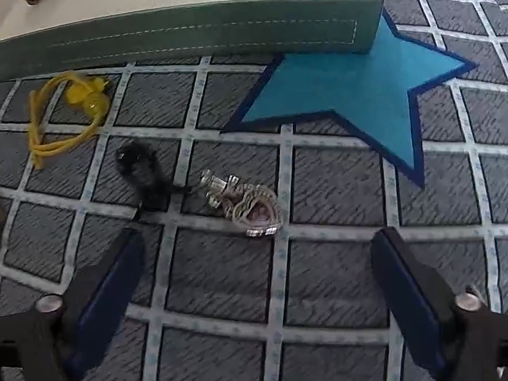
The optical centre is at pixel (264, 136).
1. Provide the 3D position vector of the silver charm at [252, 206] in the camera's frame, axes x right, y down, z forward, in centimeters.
-0.2, 2.5, 13.2
